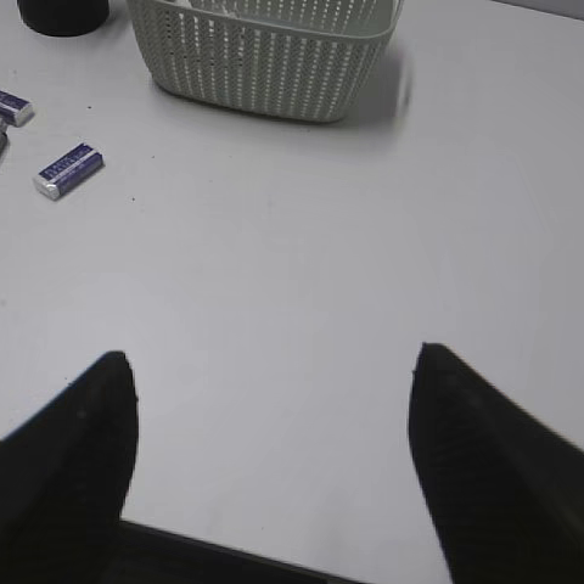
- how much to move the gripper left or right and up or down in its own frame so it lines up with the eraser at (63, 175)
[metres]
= left by 0.145; down by 0.042
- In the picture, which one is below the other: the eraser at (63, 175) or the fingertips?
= the fingertips
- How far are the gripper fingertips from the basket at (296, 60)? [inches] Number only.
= 14.4
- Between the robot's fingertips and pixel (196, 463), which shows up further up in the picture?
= the robot's fingertips
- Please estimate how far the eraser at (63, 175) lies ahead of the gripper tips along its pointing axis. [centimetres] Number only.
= 31.8
